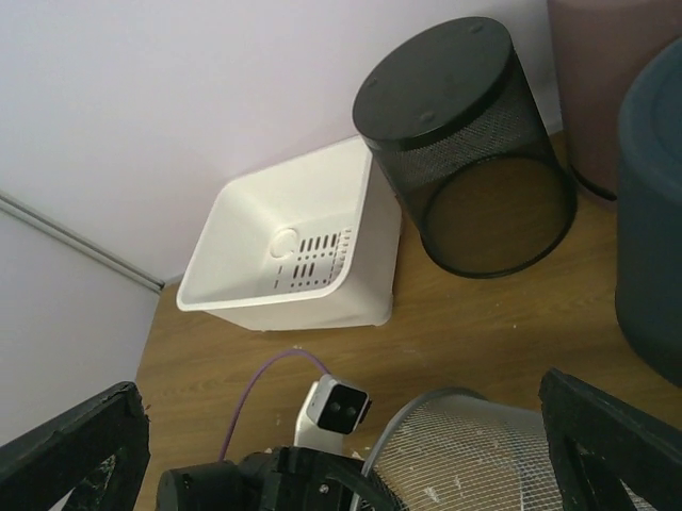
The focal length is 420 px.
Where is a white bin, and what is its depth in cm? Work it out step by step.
Position in the image: (296, 249)
Edge pixels: (199, 239), (399, 230)
Span in pixels = sqrt((399 - 199)**2 + (239 - 230)**2) = 200 px
Physical span ~ 35.3 cm
Distance from the camera = focal length * physical span / span in pixels = 420 * 35.3 / 200 = 74.1 cm
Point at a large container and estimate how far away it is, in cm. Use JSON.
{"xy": [650, 199], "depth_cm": 26.2}
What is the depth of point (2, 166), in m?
0.788
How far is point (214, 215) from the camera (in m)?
0.772
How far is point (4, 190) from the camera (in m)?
0.838
